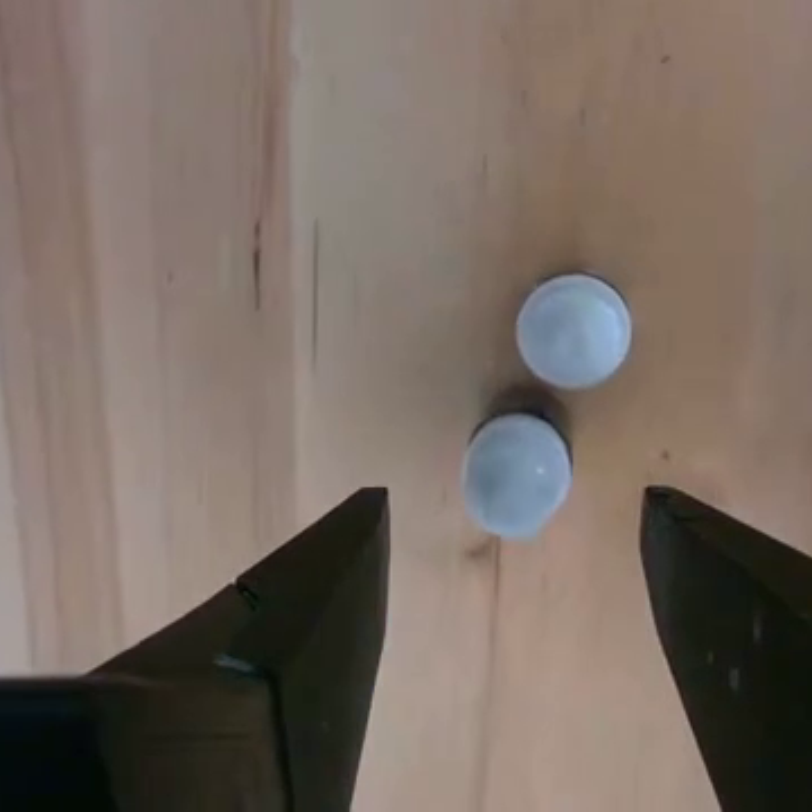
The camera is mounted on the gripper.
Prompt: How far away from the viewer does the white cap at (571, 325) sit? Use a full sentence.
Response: From the lens, the white cap at (571, 325) is about 10.6 cm away.

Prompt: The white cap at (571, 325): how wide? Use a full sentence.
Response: The real-world width of the white cap at (571, 325) is close to 1.7 cm.

